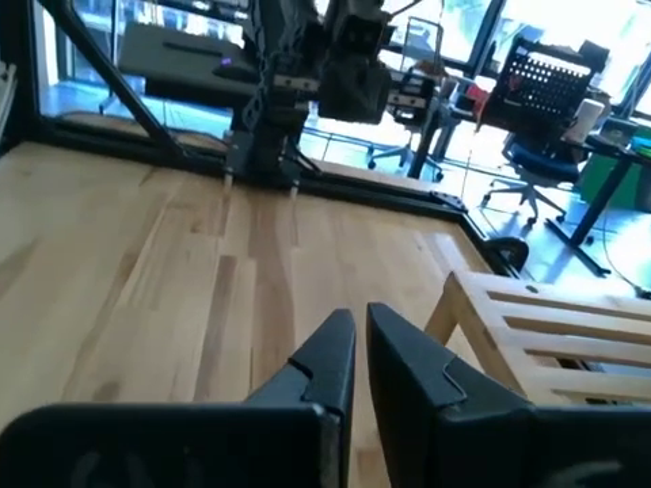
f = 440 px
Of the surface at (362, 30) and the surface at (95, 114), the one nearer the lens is the surface at (362, 30).
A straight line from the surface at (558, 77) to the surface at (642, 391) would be 95.8 inches long.
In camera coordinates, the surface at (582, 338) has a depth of 10.3 inches.
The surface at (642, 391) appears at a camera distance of 9.1 inches.
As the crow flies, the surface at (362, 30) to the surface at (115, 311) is 14.9 inches.
